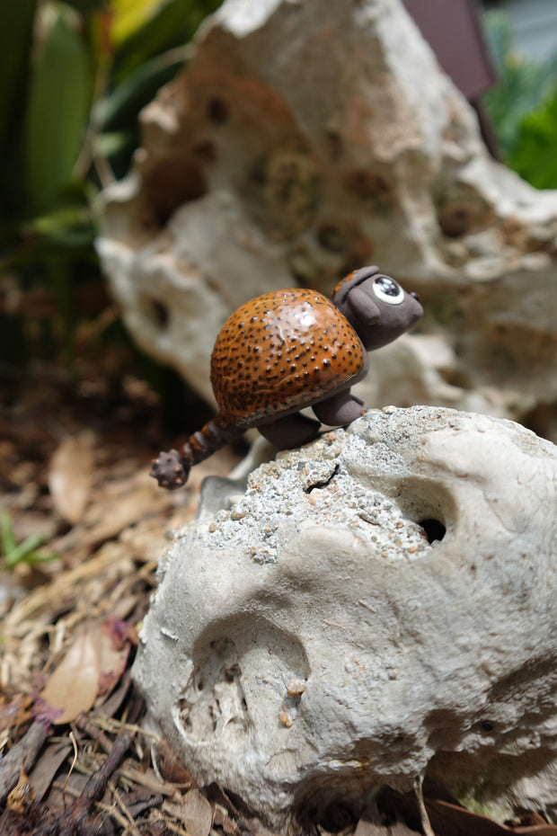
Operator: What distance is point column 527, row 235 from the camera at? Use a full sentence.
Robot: Along the camera's viewing axis, point column 527, row 235 is 36.7cm out.
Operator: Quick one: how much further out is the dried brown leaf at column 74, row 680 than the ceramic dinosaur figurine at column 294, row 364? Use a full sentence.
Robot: Taking the ceramic dinosaur figurine at column 294, row 364 as the reference, the dried brown leaf at column 74, row 680 is farther away by 3.8cm.
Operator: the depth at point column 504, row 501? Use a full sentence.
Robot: Relative to the camera, point column 504, row 501 sits at a depth of 19.0cm.
